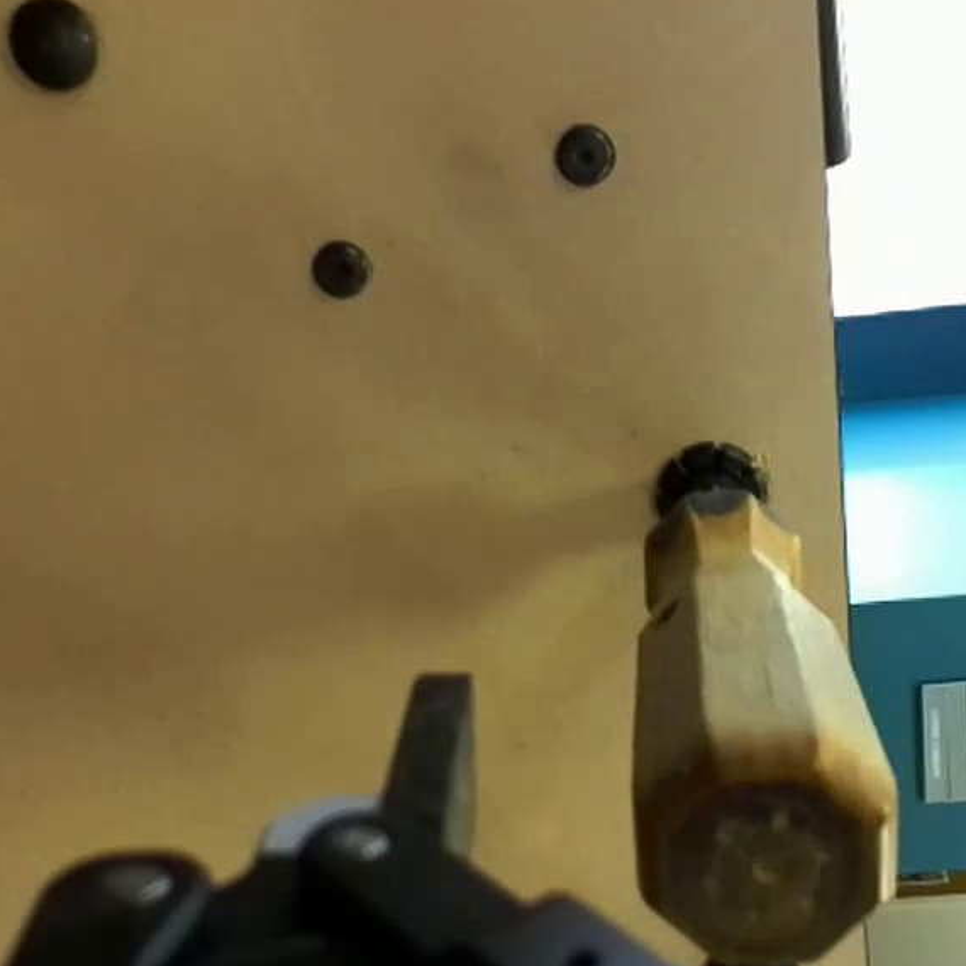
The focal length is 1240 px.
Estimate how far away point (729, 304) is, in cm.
31.0
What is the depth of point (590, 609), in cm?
34.0
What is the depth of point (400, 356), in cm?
32.1
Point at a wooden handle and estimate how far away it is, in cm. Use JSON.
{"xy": [761, 777], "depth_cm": 15.6}
